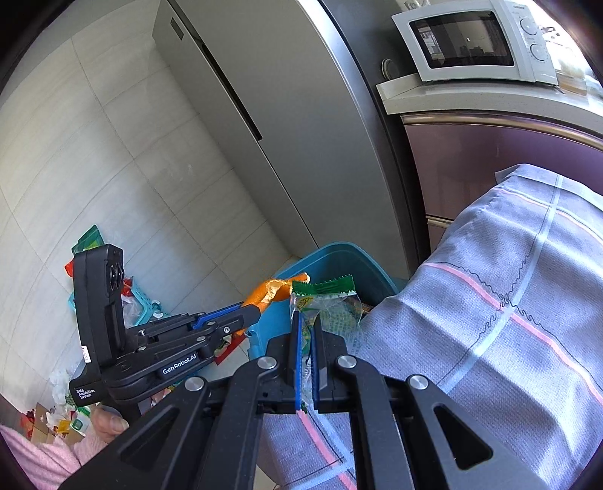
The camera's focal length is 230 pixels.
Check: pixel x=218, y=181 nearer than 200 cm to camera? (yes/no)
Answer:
yes
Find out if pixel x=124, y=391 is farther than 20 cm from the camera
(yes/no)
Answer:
no
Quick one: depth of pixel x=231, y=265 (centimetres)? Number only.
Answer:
140.0
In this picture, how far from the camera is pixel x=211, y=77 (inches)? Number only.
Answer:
26.1
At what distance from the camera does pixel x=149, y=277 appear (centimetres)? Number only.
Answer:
109.8
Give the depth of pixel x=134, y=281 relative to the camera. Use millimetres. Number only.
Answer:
994
